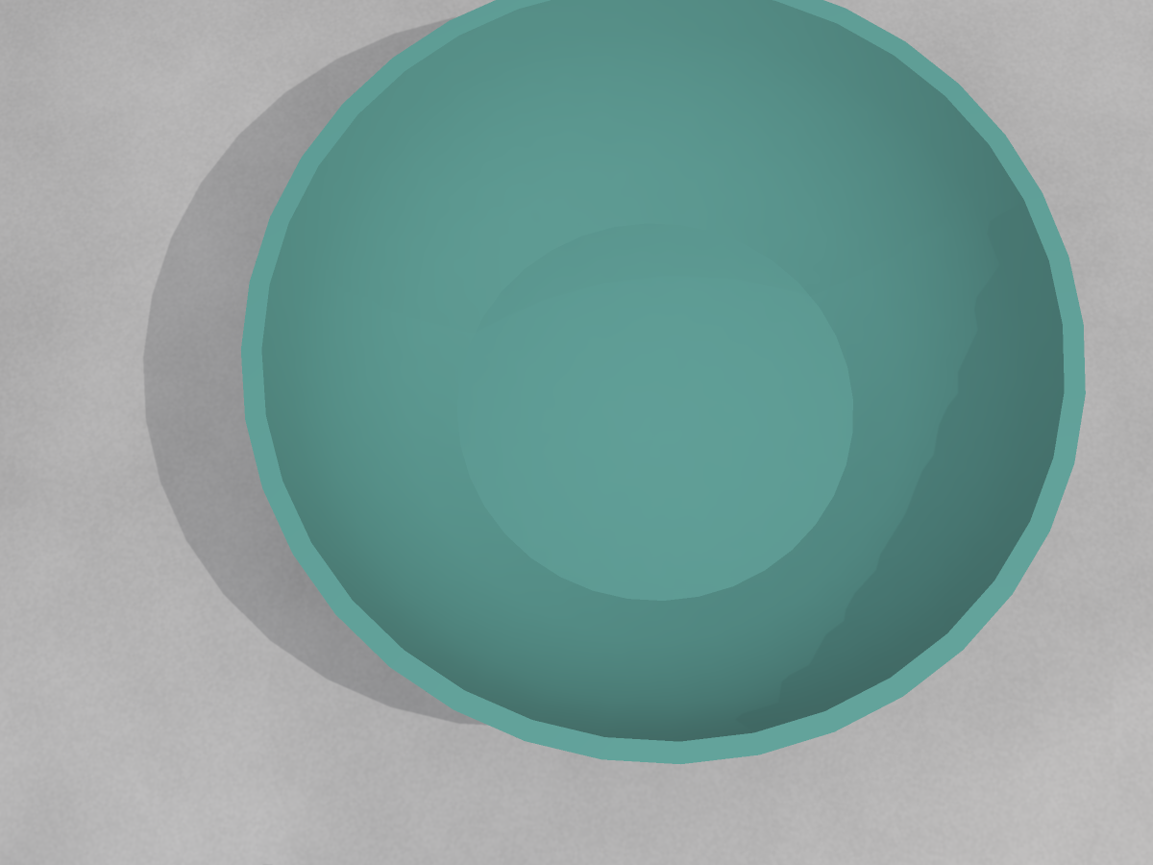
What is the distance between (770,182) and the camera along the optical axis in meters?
0.278

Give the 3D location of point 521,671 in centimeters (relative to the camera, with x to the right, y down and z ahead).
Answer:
(-0.8, 3.5, 24.5)

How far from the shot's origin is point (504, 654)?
247 mm

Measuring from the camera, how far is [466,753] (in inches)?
10.33

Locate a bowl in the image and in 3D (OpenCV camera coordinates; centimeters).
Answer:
(663,371), at (1.4, -1.0, 27.6)

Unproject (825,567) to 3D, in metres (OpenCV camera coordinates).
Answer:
(0.039, 0.021, 0.262)

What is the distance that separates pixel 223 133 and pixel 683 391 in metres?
0.093

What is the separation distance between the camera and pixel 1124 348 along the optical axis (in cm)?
28.0

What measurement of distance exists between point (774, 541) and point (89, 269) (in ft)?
0.407

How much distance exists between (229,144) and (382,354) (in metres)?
0.054

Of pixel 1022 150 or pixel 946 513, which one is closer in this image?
pixel 946 513

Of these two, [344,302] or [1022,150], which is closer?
[344,302]

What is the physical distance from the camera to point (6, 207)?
291 mm

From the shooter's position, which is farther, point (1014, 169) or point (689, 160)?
point (689, 160)

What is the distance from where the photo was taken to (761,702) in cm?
23.9

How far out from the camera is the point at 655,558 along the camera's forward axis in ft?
0.875

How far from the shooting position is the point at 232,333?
283 mm

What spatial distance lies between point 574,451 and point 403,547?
0.034 metres
